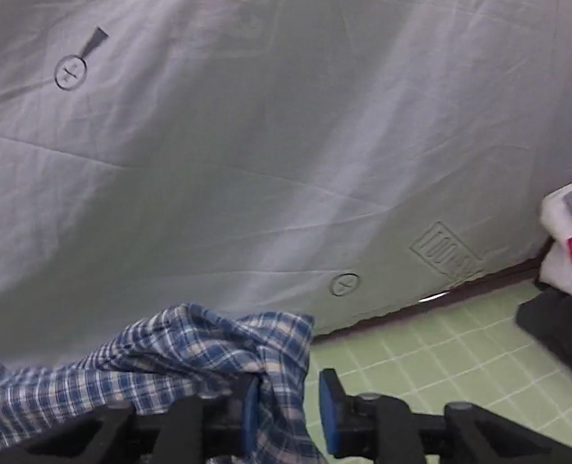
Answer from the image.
Distance of pixel (32, 161) from the lens, in cm? Leave out the unit.

28.2

Give the depth of pixel (489, 256) relative to the camera. (Unit: cm) Leave out the unit.

41.9

At what distance from the camera does pixel (8, 133) appear, in cm? Leave out the unit.

27.1

